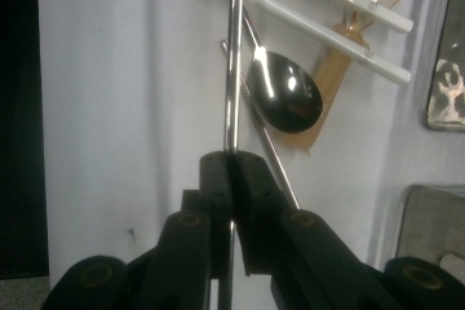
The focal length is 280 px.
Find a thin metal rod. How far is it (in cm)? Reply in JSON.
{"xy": [277, 164], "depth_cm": 18.0}
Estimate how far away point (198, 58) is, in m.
0.158
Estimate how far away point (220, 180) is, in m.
0.084
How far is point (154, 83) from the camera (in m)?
0.155
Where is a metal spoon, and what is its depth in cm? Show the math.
Pixel: (284, 92)
Opposite edges: (251, 94), (287, 59)
Span in the image = sqrt((287 - 251)^2 + (94 - 59)^2) = 50 px
True span: about 2.7 cm
Depth = focal length * true span / span in the image = 280 * 2.7 / 50 = 15.1 cm
